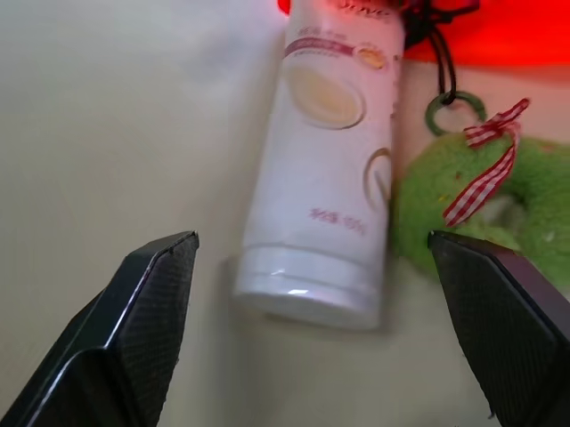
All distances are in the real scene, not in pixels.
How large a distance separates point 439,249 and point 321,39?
8.8 centimetres

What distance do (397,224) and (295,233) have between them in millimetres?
40

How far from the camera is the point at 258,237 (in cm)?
10.4

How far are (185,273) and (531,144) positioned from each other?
119mm

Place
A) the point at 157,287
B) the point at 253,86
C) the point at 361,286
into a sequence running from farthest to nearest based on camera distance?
1. the point at 253,86
2. the point at 361,286
3. the point at 157,287

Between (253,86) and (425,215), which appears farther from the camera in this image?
(253,86)

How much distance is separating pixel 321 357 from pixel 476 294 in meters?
0.05

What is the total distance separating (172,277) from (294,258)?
0.114ft

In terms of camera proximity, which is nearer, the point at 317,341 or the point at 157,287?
the point at 157,287

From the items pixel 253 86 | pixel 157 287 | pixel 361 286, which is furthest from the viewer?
pixel 253 86

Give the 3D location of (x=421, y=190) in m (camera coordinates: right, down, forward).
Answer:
(0.046, -0.007, 0.115)

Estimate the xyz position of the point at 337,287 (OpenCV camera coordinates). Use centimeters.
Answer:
(1.6, 2.1, 9.8)

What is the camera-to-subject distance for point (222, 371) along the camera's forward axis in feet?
0.34

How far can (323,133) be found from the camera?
11.6 centimetres

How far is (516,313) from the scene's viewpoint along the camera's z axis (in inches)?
2.50

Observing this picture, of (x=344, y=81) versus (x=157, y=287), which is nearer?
(x=157, y=287)

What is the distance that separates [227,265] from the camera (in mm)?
121

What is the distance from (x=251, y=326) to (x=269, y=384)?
0.02 m

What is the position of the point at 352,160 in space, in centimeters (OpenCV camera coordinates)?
(2.3, -1.7, 11.3)

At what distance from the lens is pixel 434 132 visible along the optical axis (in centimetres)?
14.6

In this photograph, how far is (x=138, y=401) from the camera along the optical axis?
0.202 ft

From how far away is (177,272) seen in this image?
0.08 m

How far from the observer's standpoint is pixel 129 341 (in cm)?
6.0
